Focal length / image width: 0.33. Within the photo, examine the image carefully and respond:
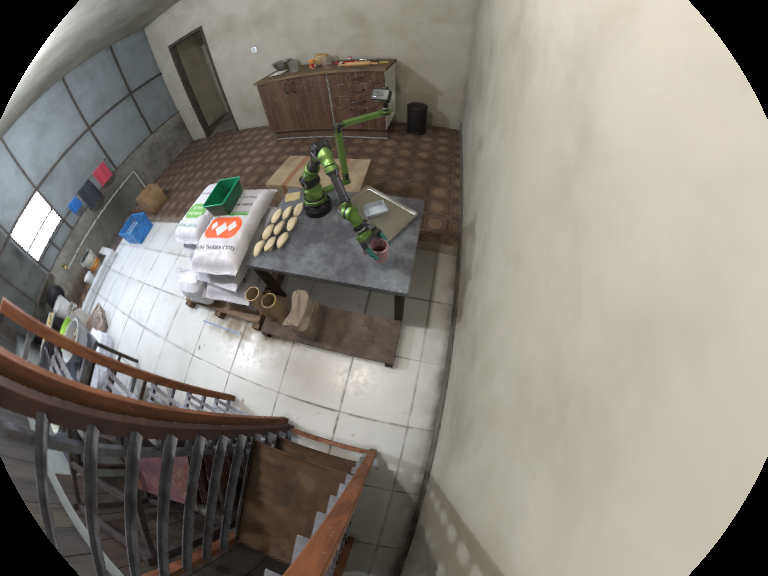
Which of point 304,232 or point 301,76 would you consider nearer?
point 304,232

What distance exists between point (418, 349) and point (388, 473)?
0.76 meters

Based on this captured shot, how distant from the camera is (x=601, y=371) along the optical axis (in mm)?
231

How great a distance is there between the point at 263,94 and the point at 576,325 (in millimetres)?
3409

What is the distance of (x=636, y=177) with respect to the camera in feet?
0.60

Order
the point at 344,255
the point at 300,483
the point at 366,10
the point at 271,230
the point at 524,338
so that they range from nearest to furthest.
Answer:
the point at 524,338
the point at 300,483
the point at 344,255
the point at 271,230
the point at 366,10

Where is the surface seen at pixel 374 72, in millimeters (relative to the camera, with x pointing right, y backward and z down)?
(-92, -1831, -2098)

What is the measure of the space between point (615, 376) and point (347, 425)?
136.1 cm

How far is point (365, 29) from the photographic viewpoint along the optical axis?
1.73 metres

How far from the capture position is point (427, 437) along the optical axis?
123.3cm

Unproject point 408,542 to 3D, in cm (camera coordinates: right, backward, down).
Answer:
(13.1, -85.3, 135.8)

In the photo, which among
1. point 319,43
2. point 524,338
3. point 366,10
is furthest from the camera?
point 319,43

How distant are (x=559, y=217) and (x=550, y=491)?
490mm

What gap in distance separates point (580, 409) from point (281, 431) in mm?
1285

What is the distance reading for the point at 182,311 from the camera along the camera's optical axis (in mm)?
1638

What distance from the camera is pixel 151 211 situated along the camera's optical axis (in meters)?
2.25

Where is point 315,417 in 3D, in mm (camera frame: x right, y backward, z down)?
(-398, -1300, 753)

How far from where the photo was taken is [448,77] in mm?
2123

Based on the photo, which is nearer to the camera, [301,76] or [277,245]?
[277,245]

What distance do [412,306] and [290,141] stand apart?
2.67 metres

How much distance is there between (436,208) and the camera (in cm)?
202.0

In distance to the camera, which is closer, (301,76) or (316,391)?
(316,391)

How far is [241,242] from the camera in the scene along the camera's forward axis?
47.64 inches
